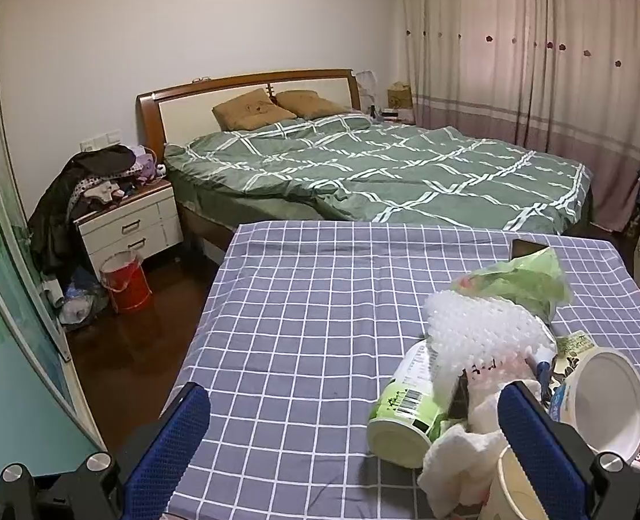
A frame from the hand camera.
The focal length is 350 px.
Prompt: If I'm looking through this camera, how far away is the surface at column 86, row 437, in millimeters?
Response: roughly 802 mm

Prompt: I'm trying to figure out if the surface at column 390, row 203 or the surface at column 201, row 243 is closer to the camera. Which?
Response: the surface at column 390, row 203

Prompt: Calculate the distance from the surface at column 559, row 500 to the surface at column 86, row 437. Give it in millimeters.
Response: roughly 1176 mm

Prompt: Which of the surface at column 559, row 500 and the surface at column 582, row 283 is the camera farther from?
Response: the surface at column 582, row 283

Prompt: Give me the range from the camera to the surface at column 332, row 361. Give it in millimeters.
Response: roughly 334 mm

Prompt: Need depth of the surface at column 322, row 326 from the camera. Give it in millimeters.
Response: roughly 381 mm

Prompt: how far apart the surface at column 390, row 203 and the surface at column 332, row 361
Give it in millimeters.
Response: roughly 877 mm

